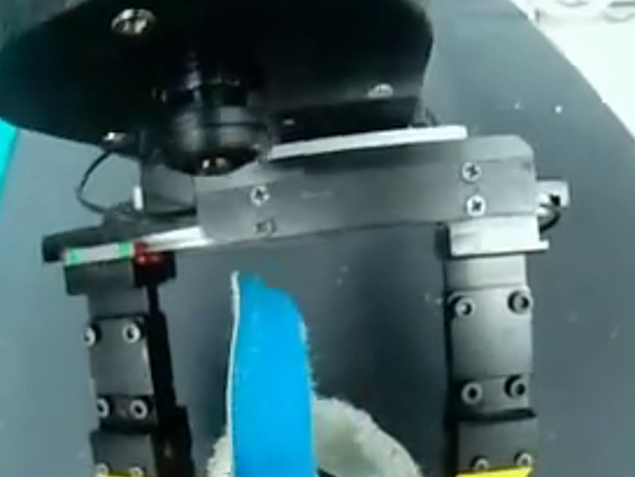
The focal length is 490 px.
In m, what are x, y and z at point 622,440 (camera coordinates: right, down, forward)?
(0.109, 0.066, 0.138)

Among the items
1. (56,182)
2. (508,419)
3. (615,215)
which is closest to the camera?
(508,419)

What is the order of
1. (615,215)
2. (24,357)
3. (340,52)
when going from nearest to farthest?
1. (340,52)
2. (615,215)
3. (24,357)

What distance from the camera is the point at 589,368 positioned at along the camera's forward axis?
0.155 m

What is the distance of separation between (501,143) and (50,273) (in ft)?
0.754

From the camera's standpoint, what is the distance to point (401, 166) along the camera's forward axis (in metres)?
0.108

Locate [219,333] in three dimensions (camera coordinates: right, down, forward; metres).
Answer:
(-0.039, 0.038, 0.193)

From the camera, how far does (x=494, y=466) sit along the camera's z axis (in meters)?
0.105

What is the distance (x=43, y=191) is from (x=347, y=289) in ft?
0.691

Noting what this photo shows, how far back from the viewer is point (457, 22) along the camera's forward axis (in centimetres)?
28.5

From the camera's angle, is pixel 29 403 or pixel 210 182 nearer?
pixel 210 182

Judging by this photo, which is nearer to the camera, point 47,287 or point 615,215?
point 615,215

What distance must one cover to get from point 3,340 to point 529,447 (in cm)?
24.7

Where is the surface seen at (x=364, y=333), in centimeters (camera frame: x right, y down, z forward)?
(1.8, 3.5, 18.1)

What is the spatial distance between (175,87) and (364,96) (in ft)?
0.118

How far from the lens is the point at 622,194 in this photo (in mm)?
193

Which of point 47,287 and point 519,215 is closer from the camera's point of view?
point 519,215

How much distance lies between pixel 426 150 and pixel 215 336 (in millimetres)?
123

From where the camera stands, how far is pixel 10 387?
0.201 m

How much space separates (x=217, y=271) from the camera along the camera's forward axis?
21.2cm

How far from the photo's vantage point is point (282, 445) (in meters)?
0.084

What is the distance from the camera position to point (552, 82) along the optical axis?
9.42 inches
